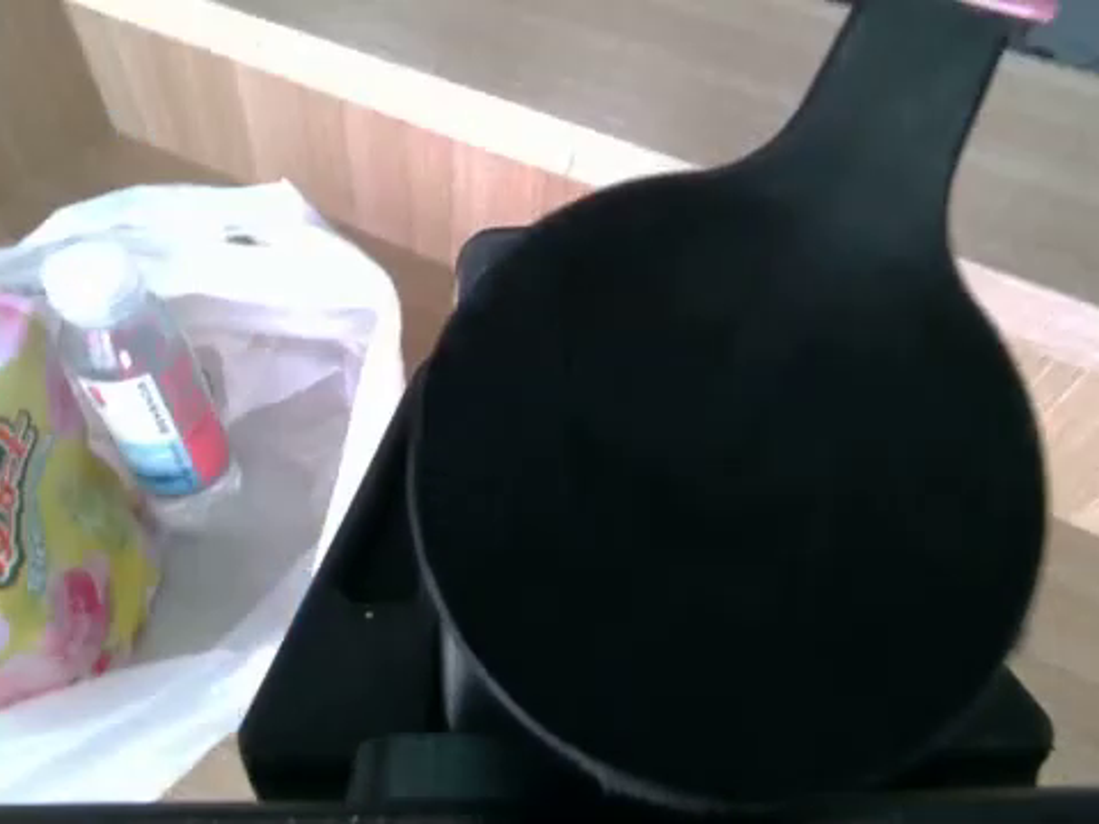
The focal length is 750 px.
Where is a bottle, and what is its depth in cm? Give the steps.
Position in the image: (133, 367)
Edges: (88, 402), (185, 341)
Size in pixels = sqrt((185 - 88)**2 + (402 - 341)**2) = 115 px
Physical size ~ 5.4 cm
Distance = focal length * physical size / size in pixels = 750 * 5.4 / 115 = 35.2 cm
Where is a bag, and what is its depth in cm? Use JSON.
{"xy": [168, 696], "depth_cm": 32.4}
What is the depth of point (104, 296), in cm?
33.7
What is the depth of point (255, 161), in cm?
61.6
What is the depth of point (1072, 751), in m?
0.41
